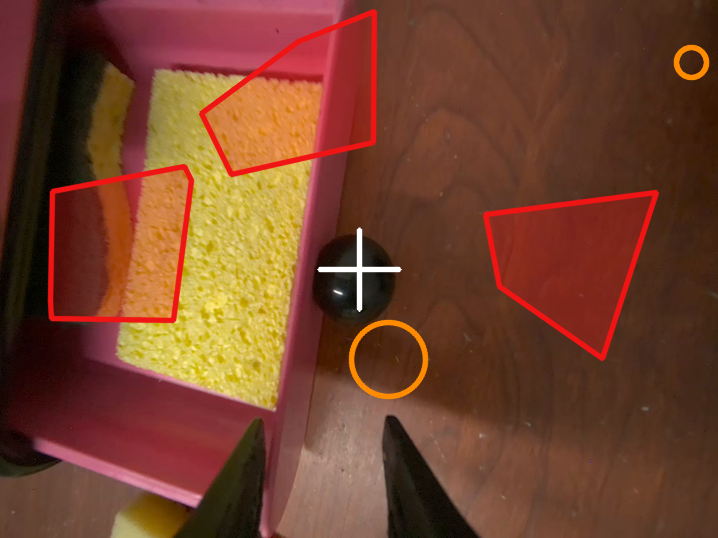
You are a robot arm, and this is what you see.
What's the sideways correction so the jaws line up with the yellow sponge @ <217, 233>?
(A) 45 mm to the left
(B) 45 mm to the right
A
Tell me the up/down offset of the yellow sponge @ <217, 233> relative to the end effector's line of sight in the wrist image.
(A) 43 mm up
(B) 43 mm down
A
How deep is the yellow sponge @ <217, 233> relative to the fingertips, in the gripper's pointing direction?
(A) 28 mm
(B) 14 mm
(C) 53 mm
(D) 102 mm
C
